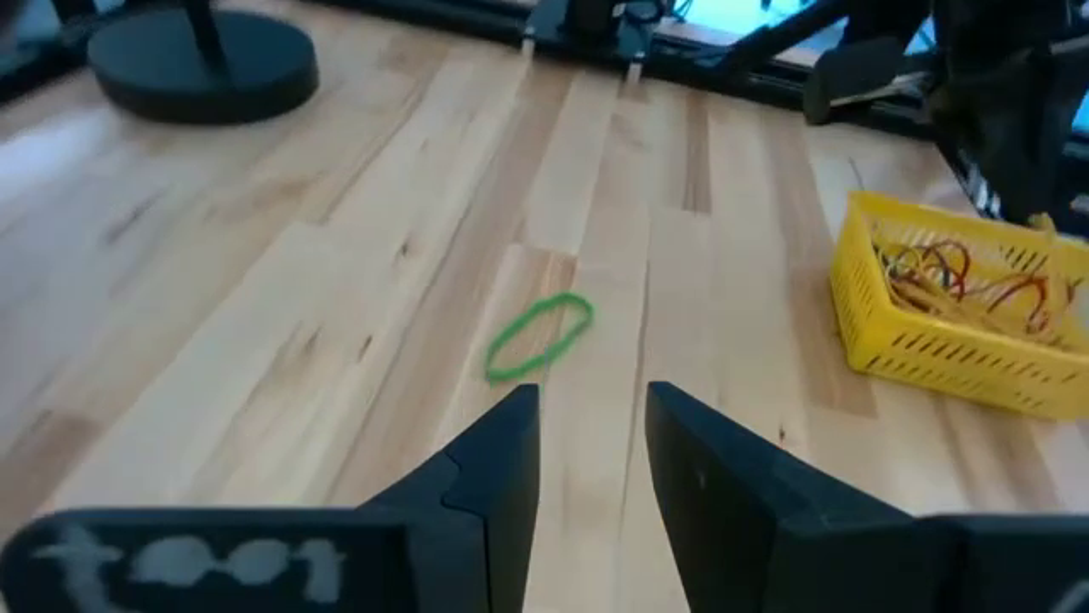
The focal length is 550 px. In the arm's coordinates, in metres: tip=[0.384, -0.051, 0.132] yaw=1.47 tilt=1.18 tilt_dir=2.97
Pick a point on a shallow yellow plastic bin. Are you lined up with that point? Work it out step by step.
Shallow yellow plastic bin: at (996, 368)
Where the gripper would land, going straight down: below the picture
Offset right in the picture ≈ 0.238 m
Offset up in the picture ≈ 0.120 m
Picture right, in the arm's axes = (cos(yaw), sin(yaw)) = (cos(1.47), sin(1.47)) = (0.101, 0.995)
Picture up, in the arm's axes = (-sin(yaw), cos(yaw)) = (-0.995, 0.101)
Move = offset right × picture right + offset up × picture up = 0.238 × (0.101, 0.995) + 0.120 × (-0.995, 0.101) = (-0.095, 0.249) m
Target = tip + move = (0.384, -0.051) + (-0.095, 0.249) = (0.289, 0.198) m
Distance to move = √((-0.095)² + 0.249²) = 0.267 m
Lined up (within 0.02 m)? 0.267 ≥ 0.02, so no
